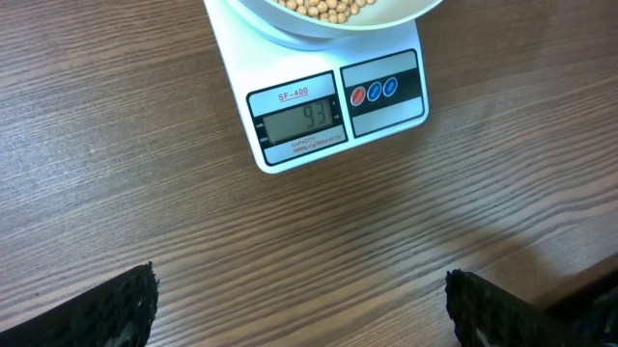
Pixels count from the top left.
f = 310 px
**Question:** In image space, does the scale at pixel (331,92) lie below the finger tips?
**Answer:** no

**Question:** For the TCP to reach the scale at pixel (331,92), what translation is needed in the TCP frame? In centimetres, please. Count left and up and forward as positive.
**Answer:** (-1.7, +2.4, +16.8)

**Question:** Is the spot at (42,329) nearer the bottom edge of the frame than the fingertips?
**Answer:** yes

